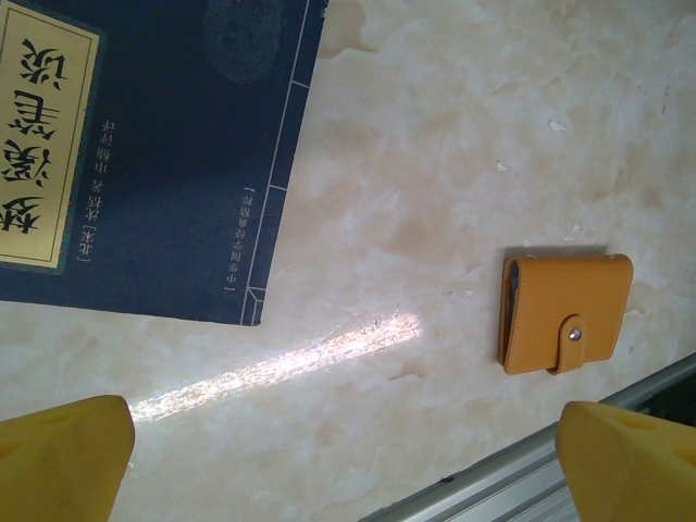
Input: If a torch held at the camera lights two identical objects, which ends up lit more strongly, the flat navy book or the orange wallet?
Output: the flat navy book
Input: Dragging the mouse pointer from the orange wallet to the flat navy book in this image, which way would it move, right or left?
Output: left
Input: If I want to set a napkin beside the flat navy book on the side facing the orange wallet, which side of the flat navy book is that in the image, left or right?
Output: right
